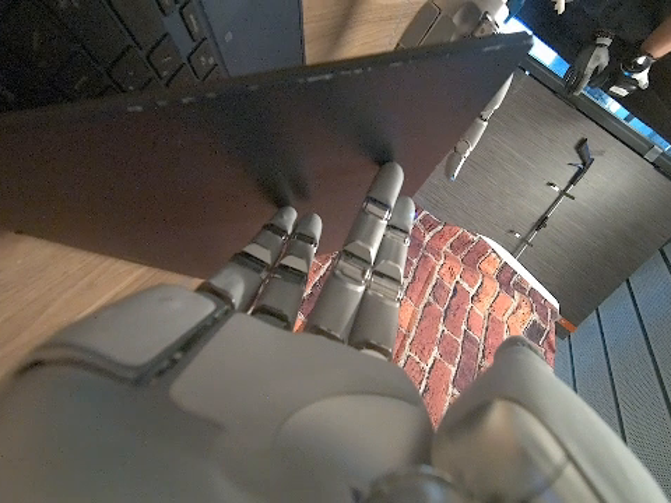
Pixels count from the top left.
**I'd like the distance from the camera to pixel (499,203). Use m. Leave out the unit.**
1.88

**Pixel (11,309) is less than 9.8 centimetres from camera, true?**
no

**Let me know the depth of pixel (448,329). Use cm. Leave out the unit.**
86

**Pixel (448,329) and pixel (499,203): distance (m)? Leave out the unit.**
1.31

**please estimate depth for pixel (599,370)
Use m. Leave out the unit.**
1.63

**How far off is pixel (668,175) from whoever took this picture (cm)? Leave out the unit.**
164

